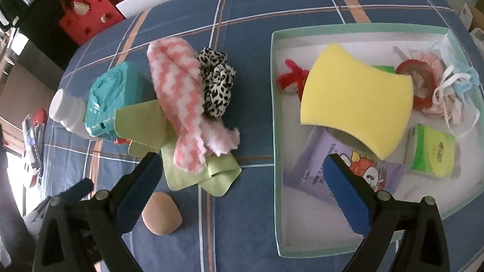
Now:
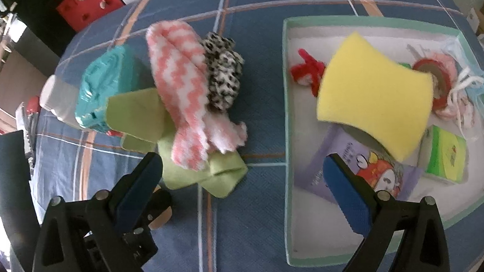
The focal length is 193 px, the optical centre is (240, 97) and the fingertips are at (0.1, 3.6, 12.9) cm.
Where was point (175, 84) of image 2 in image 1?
[175, 96]
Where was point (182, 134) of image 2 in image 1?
[182, 140]
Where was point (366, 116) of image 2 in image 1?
[347, 118]
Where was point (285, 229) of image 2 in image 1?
[276, 224]
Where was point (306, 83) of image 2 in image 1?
[293, 90]
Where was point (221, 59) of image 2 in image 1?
[215, 72]
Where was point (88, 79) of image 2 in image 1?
[95, 93]
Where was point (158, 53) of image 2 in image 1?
[158, 68]
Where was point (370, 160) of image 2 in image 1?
[353, 159]
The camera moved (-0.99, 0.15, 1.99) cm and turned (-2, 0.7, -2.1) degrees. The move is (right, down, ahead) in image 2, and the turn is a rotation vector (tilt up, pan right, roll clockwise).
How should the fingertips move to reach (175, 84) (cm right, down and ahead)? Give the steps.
Match in image 1: (175, 96)
Lens distortion: small
Without the rotation = (175, 96) rotated by (2, -0.7, 2.1) degrees = (173, 87)
Disparity in y = 87 − 84 = 3 px, too small to triangulate
Depth by eye ≈ 15.2 cm
Right of the camera ≈ -5.3 cm
Down from the camera ≈ -1.1 cm
Offset = (right, down, depth) − fingertips = (-5.3, -1.1, 15.2) − (0.1, 3.6, 12.9) = (-5.4, -4.7, 2.3) cm
Between the fingers? no
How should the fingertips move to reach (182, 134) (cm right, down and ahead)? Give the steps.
Match in image 1: (182, 140)
Lens distortion: small
Without the rotation = (182, 140) rotated by (2, -0.7, 2.1) degrees = (178, 131)
Disparity in x = 178 − 182 = -4 px, too small to triangulate
Depth by eye ≈ 16.6 cm
Right of the camera ≈ -5.2 cm
Down from the camera ≈ 3.3 cm
Offset = (right, down, depth) − fingertips = (-5.2, 3.3, 16.6) − (0.1, 3.6, 12.9) = (-5.3, -0.3, 3.7) cm
Between the fingers? no
